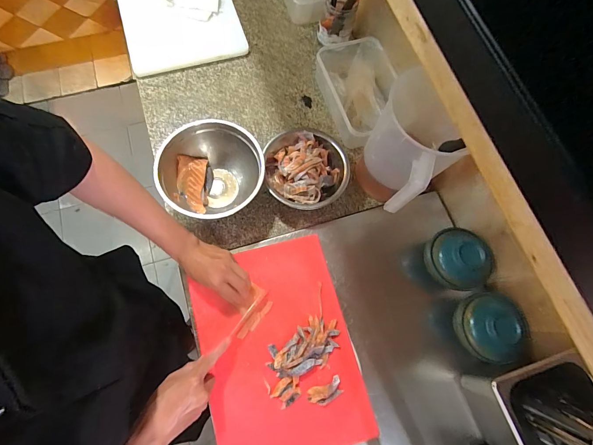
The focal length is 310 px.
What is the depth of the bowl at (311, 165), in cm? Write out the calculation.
Endpoints: (264, 170), (350, 170)
Physical size ≈ 19.0 cm
Size in pixels = 350 - 264 = 86 px
Depth = focal length · physical size / size in pixels = 310 · 19.0 / 86 = 68.5 cm
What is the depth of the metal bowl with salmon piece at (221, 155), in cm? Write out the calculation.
Endpoints: (153, 168), (264, 168)
Physical size ≈ 23.5 cm
Size in pixels = 264 - 153 = 111 px
Depth = focal length · physical size / size in pixels = 310 · 23.5 / 111 = 65.6 cm
